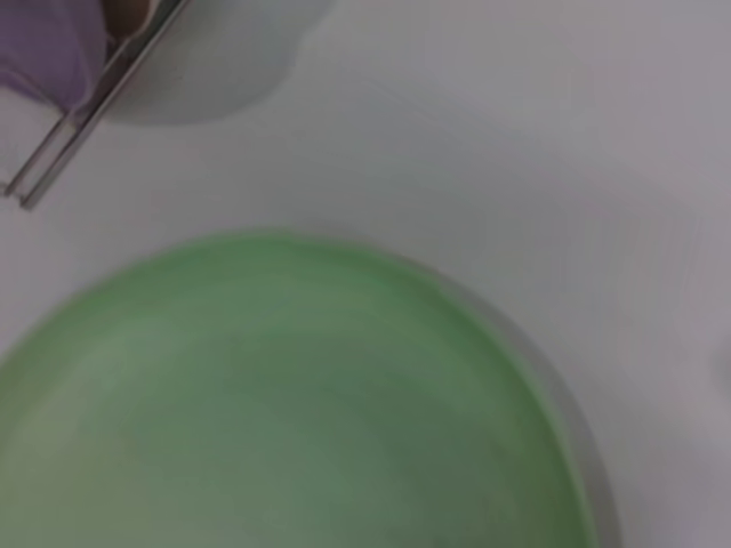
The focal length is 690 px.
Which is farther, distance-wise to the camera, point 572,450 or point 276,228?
point 276,228

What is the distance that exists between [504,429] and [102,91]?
21.5 centimetres

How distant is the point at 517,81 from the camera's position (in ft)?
0.855

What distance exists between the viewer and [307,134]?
10.58 inches

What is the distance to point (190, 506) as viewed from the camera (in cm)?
21.7

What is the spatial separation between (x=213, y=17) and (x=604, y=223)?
188 mm

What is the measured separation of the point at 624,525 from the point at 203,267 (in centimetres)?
15.6

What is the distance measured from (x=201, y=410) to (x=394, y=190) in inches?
4.01

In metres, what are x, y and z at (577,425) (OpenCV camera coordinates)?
(0.061, 0.045, 0.208)

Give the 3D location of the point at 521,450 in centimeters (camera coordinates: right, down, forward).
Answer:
(4.4, 5.2, 20.6)

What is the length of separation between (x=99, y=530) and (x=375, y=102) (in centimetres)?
17.8

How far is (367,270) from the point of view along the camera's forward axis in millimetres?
235

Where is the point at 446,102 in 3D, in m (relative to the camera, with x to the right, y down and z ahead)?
(0.028, -0.066, 0.263)

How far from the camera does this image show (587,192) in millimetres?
237

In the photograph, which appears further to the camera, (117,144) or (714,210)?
(117,144)

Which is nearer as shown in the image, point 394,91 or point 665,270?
point 665,270

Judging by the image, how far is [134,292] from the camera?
24.2cm

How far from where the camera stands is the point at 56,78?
0.262 metres

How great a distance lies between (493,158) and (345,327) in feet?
0.269

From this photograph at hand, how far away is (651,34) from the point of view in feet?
0.847

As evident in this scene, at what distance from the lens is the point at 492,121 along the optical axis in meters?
0.256
